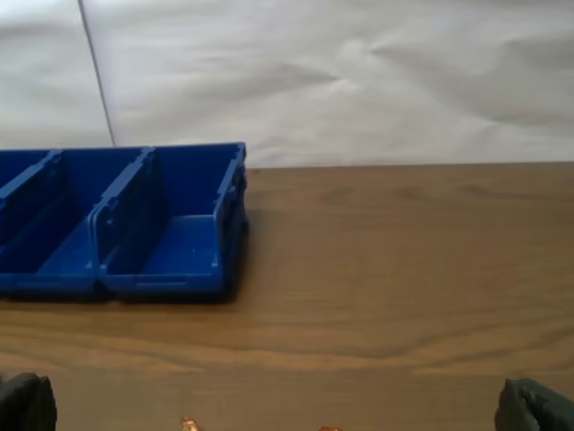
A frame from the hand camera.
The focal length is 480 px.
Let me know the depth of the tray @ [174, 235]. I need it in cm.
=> approx. 47.8 centimetres
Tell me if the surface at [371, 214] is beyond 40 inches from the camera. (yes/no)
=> no
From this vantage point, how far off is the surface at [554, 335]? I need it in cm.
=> approx. 33.9 centimetres
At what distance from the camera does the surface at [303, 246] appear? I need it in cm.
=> approx. 45.7 centimetres
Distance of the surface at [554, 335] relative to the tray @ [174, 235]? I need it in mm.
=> approx. 340 millimetres
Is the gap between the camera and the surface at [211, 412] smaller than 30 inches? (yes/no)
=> yes
